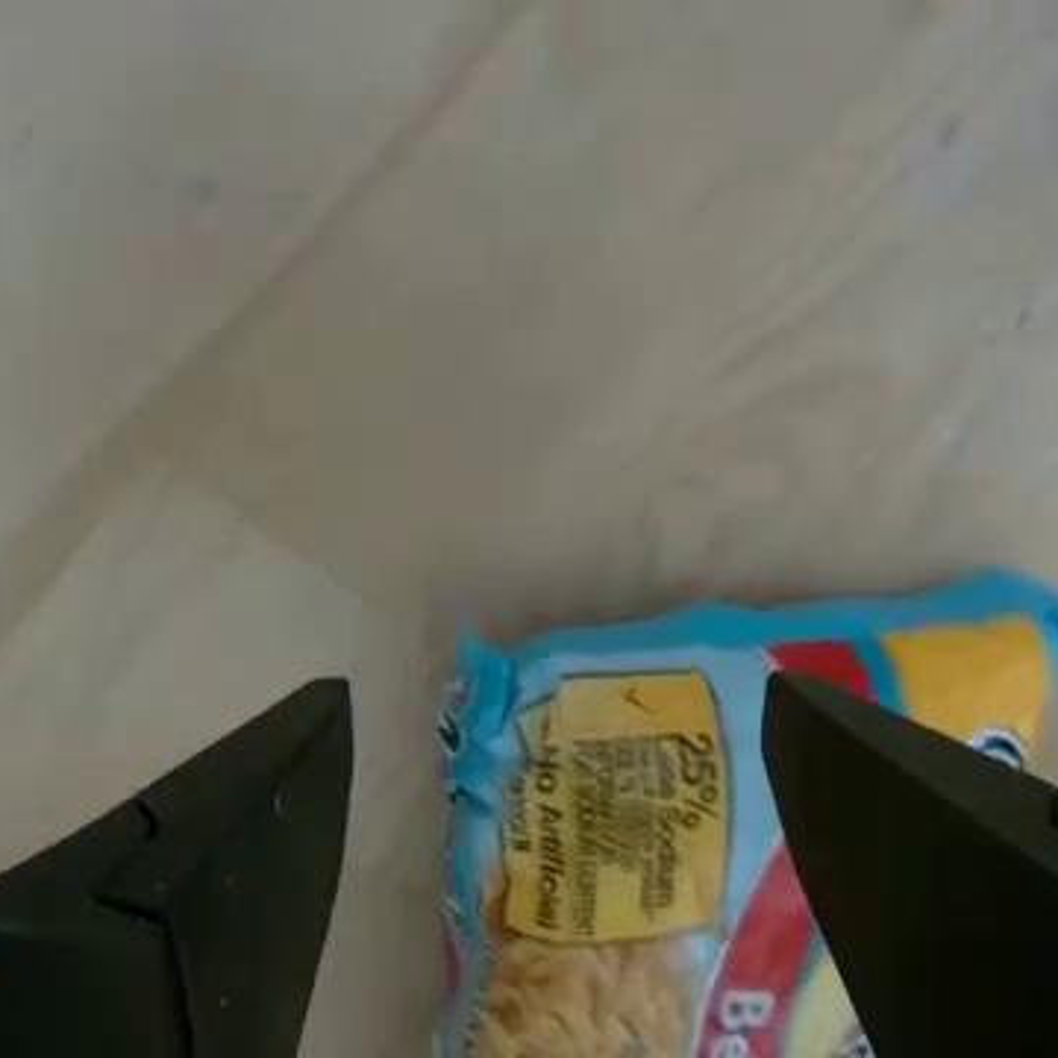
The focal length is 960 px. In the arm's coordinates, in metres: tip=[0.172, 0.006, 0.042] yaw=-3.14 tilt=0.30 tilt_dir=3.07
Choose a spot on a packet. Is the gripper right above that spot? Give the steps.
Packet: at (750, 839)
Where the gripper would land: (436, 549)
Gap right in the picture ≈ 0.037 m
Gap up in the picture ≈ -0.035 m
Picture right, in the arm's axes = (cos(yaw), sin(yaw)) = (cos(-3.14), sin(-3.14)) = (-1.000, -0.002)
Picture up, in the arm's axes = (-sin(yaw), cos(yaw)) = (0.002, -1.000)
Move = gap right × picture right + gap up × picture up = 0.037 × (-1.000, -0.002) + (-0.035) × (0.002, -1.000) = (-0.037, 0.035) m
New position = tip + move = (0.172, 0.006) + (-0.037, 0.035) = (0.135, 0.041) m
Length of the move = √((-0.037)² + 0.035²) = 0.051 m
Lined up (within 0.02 m)? 0.051 ≥ 0.02, so no
